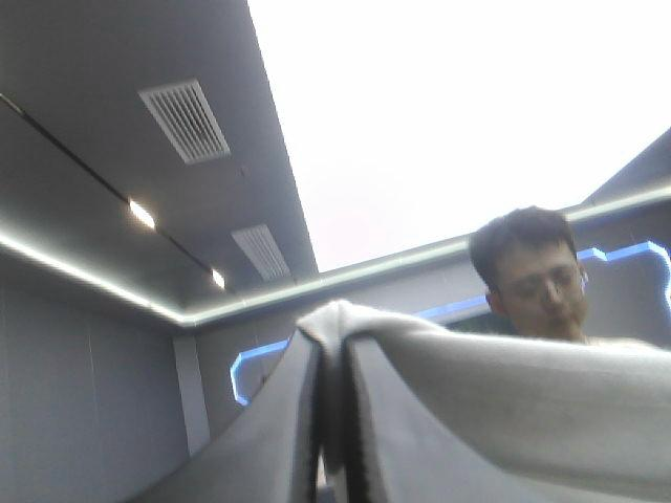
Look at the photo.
Query: Give me the depth of point (601, 314).
Result: 4.04 m
Query: Give me the depth of point (605, 272).
Result: 4.18 m
Query: Give me the depth of point (623, 268).
Result: 4.19 m
Query: Give me the depth of point (242, 318).
Result: 5.06 m
Query: Give me the depth of point (380, 475).
Result: 0.06 m
Query: Give me the depth of point (228, 458).
Result: 0.07 m
Query: How far into the scene is point (368, 445), counting from the camera?
Result: 0.07 m
